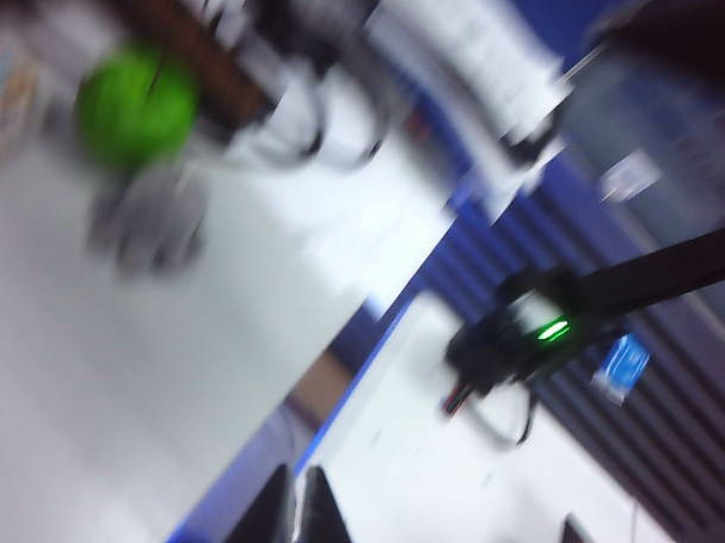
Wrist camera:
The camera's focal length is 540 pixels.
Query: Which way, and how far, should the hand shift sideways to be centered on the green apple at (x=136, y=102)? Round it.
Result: Best guess: 0.15 m left.
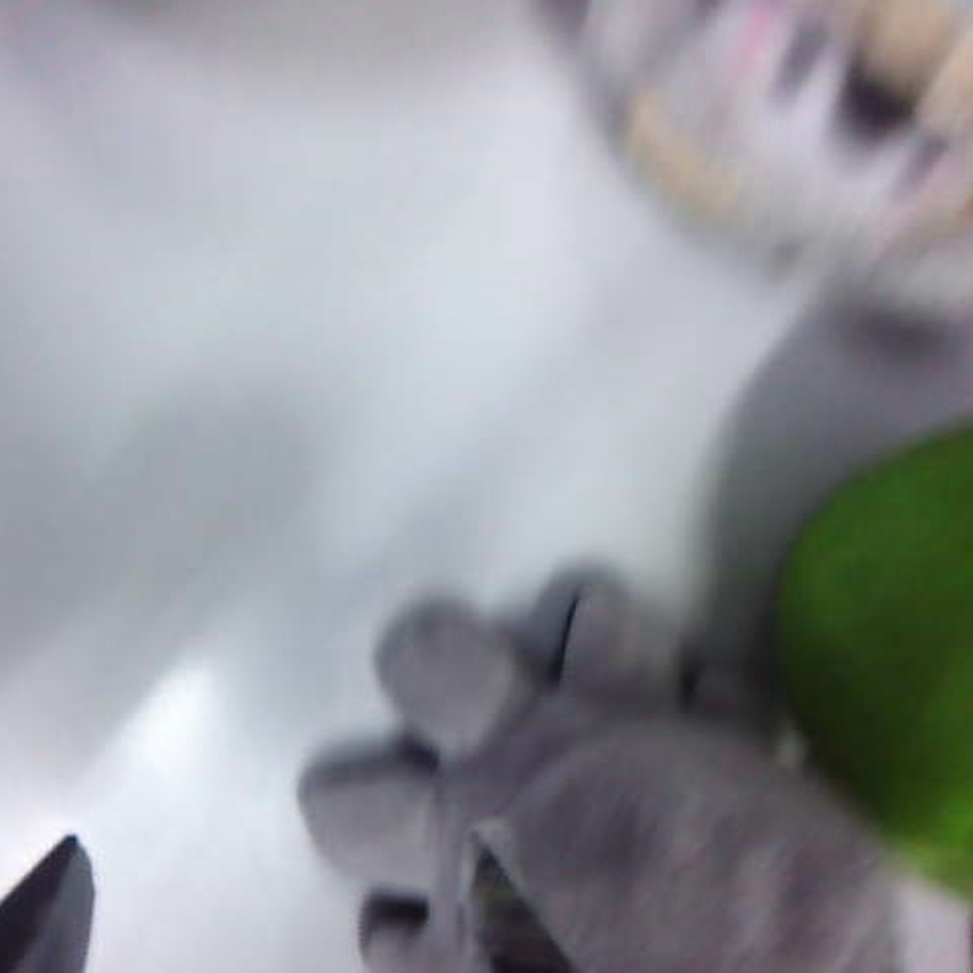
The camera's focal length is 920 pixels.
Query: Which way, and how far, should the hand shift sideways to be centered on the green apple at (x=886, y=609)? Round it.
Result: Best guess: 0.08 m right.
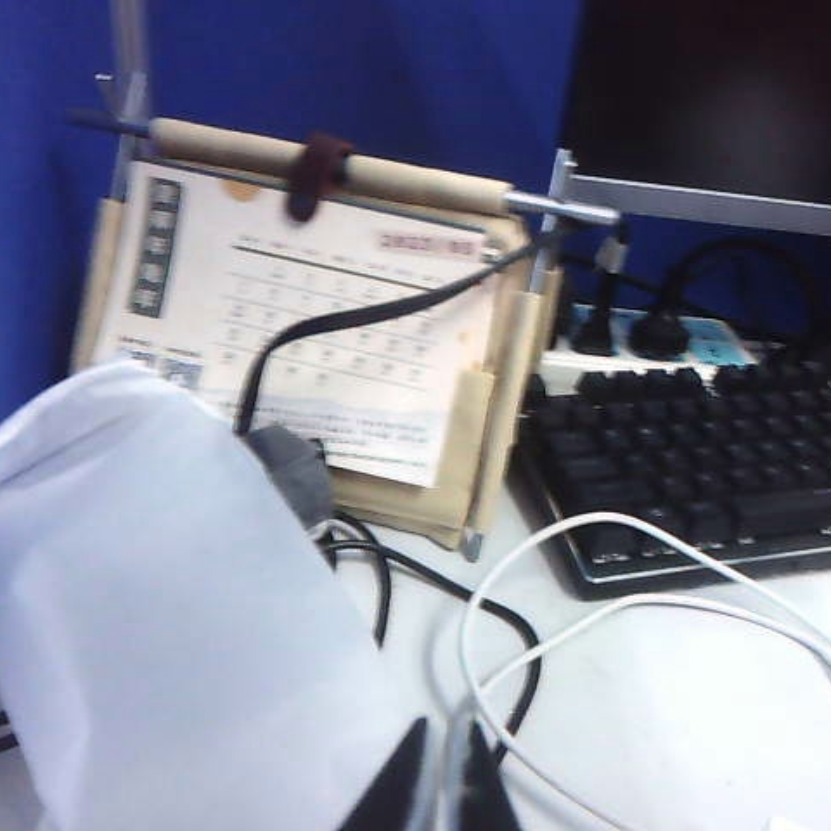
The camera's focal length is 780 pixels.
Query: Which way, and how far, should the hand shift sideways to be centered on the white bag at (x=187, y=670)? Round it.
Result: Best guess: 0.09 m left.
